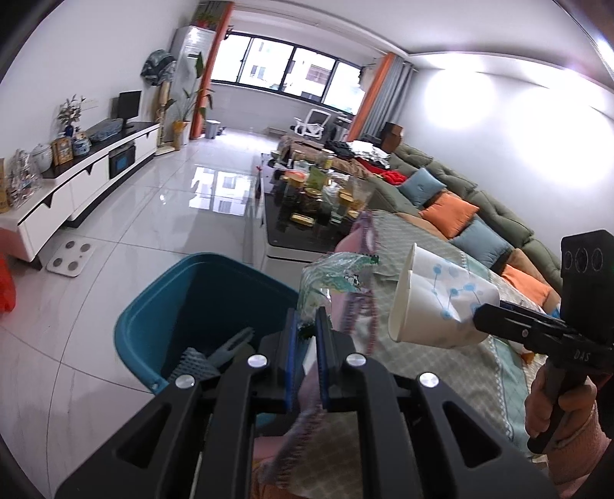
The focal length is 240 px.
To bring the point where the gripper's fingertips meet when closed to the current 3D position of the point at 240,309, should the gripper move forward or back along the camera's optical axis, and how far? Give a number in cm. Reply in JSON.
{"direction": "forward", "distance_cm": 19.1}

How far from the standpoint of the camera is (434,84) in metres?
2.331

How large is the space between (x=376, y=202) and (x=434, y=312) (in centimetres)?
202.0

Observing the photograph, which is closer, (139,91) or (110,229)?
(110,229)

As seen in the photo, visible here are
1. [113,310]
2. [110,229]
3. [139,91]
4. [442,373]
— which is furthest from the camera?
[139,91]

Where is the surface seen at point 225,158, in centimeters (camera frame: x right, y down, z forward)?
(-97.6, -114.5, 249.8)

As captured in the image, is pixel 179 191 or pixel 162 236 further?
pixel 179 191

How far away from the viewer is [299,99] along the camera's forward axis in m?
3.773

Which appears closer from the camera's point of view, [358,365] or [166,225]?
[358,365]

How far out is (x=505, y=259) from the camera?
1253mm

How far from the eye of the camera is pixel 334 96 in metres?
3.919

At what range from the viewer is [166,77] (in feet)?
5.475

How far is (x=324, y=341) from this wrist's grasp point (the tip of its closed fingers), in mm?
41

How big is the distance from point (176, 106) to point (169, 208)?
175.6 cm

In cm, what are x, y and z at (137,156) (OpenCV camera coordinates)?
(-153.1, -89.4, 157.0)

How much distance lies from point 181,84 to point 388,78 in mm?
2892

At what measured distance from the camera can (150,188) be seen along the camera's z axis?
153.8cm

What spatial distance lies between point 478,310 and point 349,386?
4.59 inches

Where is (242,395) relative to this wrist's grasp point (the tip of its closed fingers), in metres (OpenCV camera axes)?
(-0.019, 0.006, -0.072)

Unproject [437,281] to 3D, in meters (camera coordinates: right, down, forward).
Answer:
(0.092, 0.019, 0.150)

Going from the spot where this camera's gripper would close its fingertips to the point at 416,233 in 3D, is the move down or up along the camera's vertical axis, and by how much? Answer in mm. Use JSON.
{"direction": "up", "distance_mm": 77}

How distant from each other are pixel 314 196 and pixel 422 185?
1.479m

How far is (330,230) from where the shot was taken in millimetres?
1035

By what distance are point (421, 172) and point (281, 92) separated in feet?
10.623

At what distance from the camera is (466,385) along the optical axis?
17.4cm

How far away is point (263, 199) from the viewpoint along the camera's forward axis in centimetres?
111.7

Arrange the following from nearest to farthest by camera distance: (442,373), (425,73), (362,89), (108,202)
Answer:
(442,373)
(108,202)
(425,73)
(362,89)
